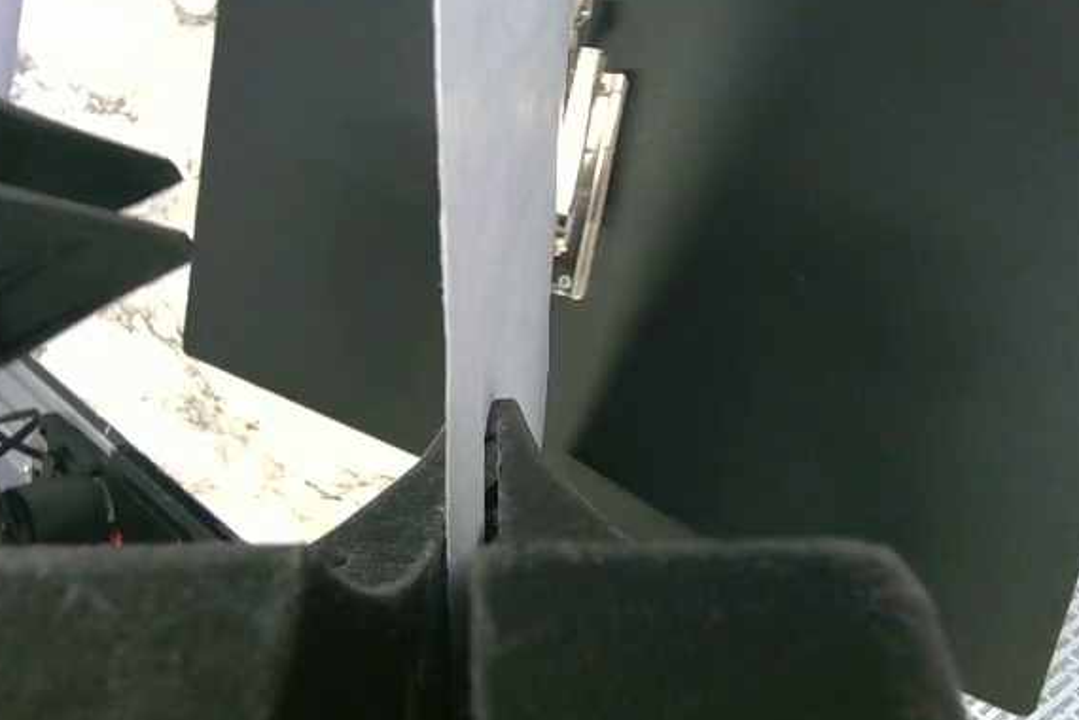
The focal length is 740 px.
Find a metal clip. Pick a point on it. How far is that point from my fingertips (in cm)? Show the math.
Where the fingertips would meet: pixel (493, 413), depth ≈ 14.9 cm
Metal clip: pixel (589, 122), depth ≈ 31.8 cm
Ahead = object depth - fingertip depth = 31.8 - 14.9 = 16.9 cm
Right of the fingertips ≈ 3.4 cm
Down from the fingertips ≈ -10.2 cm
Straight-line distance = √(ahead² + right² + down²) = √(16.9² + 3.4² + (-10.2)²) = 20.0 cm
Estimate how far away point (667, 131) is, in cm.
31.3
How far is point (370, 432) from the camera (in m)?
0.413
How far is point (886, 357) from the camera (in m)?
0.273
